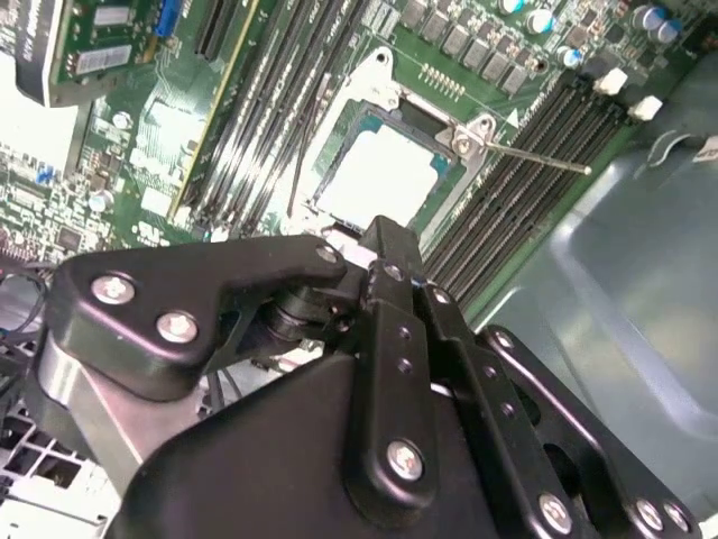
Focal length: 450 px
How do the spot at pixel <411, 493> and the spot at pixel <112, 184> compare, which is closer to the camera? The spot at pixel <411, 493> is in front.
Estimate the distance that separates the spot at pixel <526, 509> and the spot at pixel <411, 493>. (Unit: m) A rough figure will do. Somewhere around 0.02 m.
Give me the range from the camera to the spot at pixel <598, 395>. (Unit: m) A rough figure will do. 0.17 m or so.
Looking at this photo, what's the depth of the spot at pixel <665, 39> in m? A rough figure will do. Around 0.18 m.
Depth estimate for the spot at pixel <526, 509>, please. (Unit: m) A rough figure will do. Maybe 0.07 m.
What is the Euclidean distance between the spot at pixel <598, 395> and the spot at pixel <381, 390> in m? A rough figure will do. About 0.13 m apart.
Can you tell how far the spot at pixel <183, 318> is from the camera in m? A rough figure will do. 0.07 m from the camera.
How far back from the lens is the spot at pixel <381, 390> in m? A rough figure will do. Around 0.07 m.
